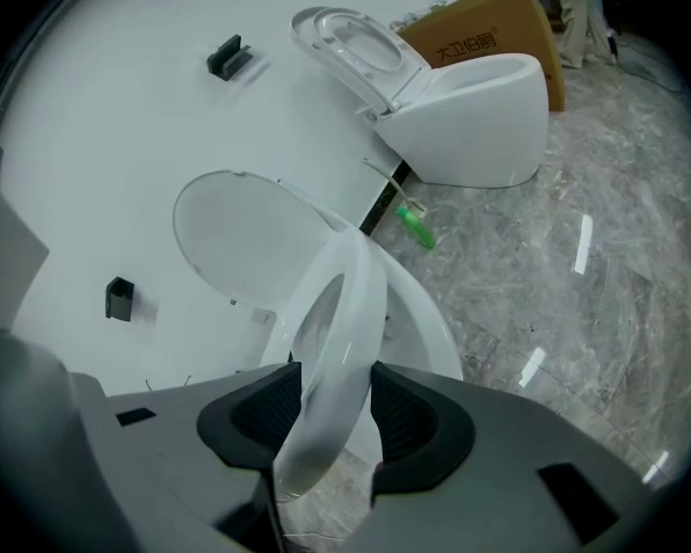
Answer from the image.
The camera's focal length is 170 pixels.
Estimate the distance between the camera and the spot at pixel 252,248. (Unit: cm) Use a full sentence. -> The distance between the camera and the spot at pixel 252,248 comes out to 42.7 centimetres.
From the camera, how far is the spot at pixel 495,322? (Unit: cm) Use a full sentence. -> The spot at pixel 495,322 lies at roughly 43.6 centimetres from the camera.
Distance from camera: which is greater, the spot at pixel 311,116 or the spot at pixel 278,266? Use a full sentence. -> Between the spot at pixel 311,116 and the spot at pixel 278,266, the one lying at greater depth is the spot at pixel 311,116.
